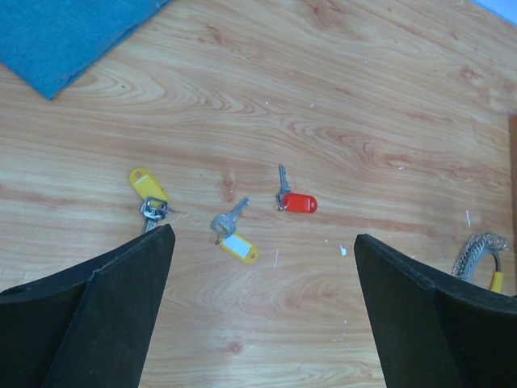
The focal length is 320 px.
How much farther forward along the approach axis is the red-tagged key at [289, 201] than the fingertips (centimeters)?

15.5 centimeters more.

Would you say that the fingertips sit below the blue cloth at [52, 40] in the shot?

Yes.

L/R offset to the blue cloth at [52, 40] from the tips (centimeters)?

Should be 19.6 centimeters left.

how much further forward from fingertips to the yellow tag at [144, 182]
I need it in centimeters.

The yellow tag at [144, 182] is 12.9 centimeters ahead.

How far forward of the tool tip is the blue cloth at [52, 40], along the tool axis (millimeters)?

Approximately 206 millimeters.

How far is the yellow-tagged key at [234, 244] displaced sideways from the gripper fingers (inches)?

Around 1.3 inches left.

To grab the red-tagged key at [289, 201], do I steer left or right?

Right, I think.

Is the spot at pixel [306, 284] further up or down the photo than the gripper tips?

In the photo, the spot at pixel [306, 284] appears further down.

